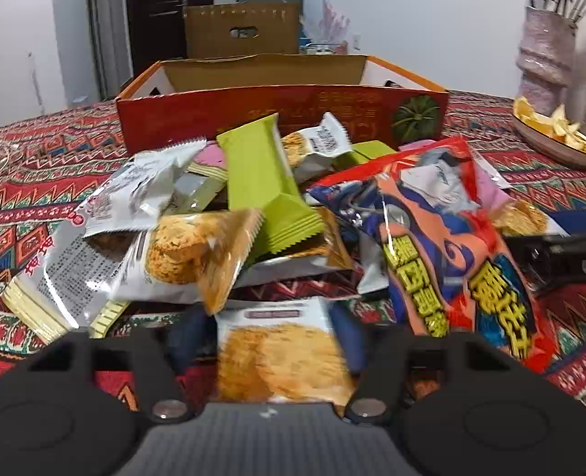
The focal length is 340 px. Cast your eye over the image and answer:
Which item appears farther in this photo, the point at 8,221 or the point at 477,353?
the point at 8,221

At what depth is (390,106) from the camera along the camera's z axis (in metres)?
0.306

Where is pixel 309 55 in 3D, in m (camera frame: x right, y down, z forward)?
(0.029, -0.275, 0.463)

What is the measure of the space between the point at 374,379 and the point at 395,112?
29.6 centimetres

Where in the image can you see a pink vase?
(546, 55)

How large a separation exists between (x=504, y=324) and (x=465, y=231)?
48 millimetres

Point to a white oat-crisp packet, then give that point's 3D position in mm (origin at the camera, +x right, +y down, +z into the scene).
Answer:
(278, 356), at (-6, 48, 133)

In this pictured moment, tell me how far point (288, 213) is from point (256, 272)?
1.39 inches

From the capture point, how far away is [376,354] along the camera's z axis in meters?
0.084

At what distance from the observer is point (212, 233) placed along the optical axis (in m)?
0.150

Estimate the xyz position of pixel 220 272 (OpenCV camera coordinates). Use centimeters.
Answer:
(-3.2, 1.5, 14.7)

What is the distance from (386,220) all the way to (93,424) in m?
0.126

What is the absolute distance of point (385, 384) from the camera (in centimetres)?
7.0

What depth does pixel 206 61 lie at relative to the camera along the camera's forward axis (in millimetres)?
439

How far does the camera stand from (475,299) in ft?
0.447

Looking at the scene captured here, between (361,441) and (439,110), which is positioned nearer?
(361,441)

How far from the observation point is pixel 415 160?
0.527ft

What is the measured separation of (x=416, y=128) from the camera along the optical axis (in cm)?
32.7

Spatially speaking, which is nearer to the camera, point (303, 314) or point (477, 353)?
point (477, 353)

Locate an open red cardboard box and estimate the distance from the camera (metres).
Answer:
[273, 98], 0.280 metres
